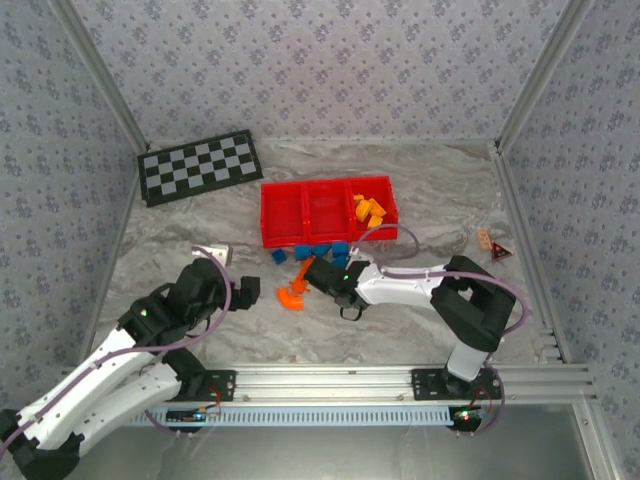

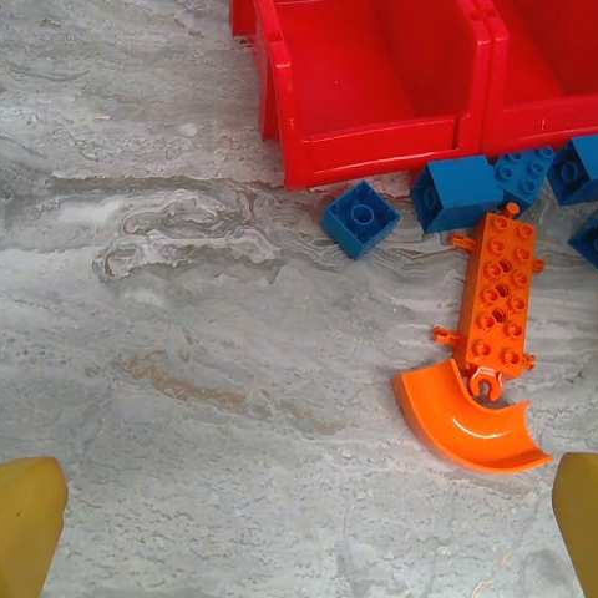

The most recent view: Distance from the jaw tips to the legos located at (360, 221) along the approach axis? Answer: roughly 21.2 cm
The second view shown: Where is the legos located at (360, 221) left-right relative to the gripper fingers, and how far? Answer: right 3.2 cm
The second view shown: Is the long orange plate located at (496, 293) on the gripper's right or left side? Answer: right
